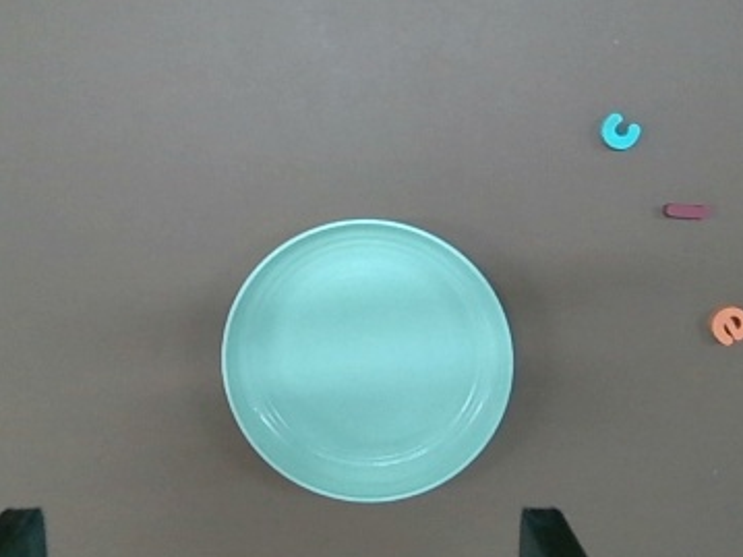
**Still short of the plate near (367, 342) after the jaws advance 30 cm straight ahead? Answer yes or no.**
yes

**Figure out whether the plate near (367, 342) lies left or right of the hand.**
right

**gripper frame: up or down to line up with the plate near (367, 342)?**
down

